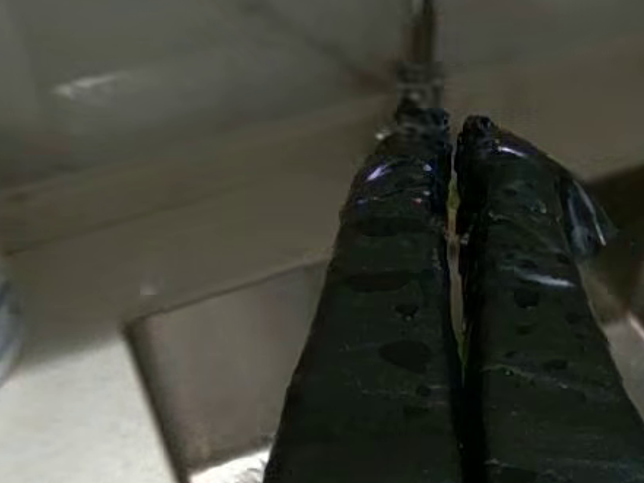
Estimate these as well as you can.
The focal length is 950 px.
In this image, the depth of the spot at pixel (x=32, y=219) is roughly 28.3 in.
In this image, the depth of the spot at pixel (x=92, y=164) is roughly 28.8 in.
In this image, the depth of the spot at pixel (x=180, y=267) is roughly 28.2 in.
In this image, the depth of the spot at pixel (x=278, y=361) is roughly 30.5 in.
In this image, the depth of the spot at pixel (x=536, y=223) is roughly 4.5 in.
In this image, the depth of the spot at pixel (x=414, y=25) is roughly 26.8 in.
